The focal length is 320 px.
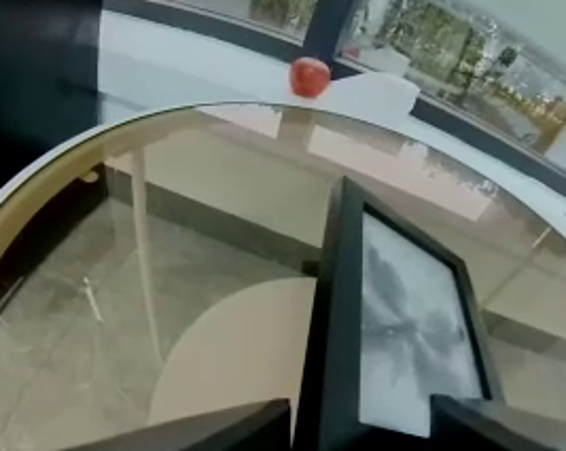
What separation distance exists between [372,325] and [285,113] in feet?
1.064

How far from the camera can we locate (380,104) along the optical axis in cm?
55.5

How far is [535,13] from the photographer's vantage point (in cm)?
44.8

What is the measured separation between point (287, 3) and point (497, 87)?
2.064 ft

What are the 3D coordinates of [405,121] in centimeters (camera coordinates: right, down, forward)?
(28.1, -25.2, 70.3)

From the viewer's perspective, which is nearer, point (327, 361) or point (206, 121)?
point (327, 361)

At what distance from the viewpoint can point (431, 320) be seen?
0.411ft

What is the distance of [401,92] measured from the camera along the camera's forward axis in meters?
0.541

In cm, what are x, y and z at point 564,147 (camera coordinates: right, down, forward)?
(85.6, -27.0, 74.1)

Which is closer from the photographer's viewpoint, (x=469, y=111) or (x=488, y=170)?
(x=488, y=170)

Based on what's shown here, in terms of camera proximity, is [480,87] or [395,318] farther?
[480,87]

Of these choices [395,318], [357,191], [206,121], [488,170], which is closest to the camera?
[395,318]

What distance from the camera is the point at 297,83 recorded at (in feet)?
1.946

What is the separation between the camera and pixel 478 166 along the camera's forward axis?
2.074 ft

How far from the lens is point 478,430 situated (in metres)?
0.057

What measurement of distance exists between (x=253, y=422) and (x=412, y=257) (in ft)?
0.348

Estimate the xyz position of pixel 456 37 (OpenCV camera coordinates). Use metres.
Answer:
(0.431, -0.518, 0.704)

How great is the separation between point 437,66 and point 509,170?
352mm

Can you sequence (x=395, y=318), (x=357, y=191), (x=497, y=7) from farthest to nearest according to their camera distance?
(x=497, y=7), (x=357, y=191), (x=395, y=318)

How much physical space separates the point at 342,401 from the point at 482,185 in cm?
41.9

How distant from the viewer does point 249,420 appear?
0.075m

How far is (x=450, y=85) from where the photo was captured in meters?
0.784

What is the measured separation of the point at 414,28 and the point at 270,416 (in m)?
0.937
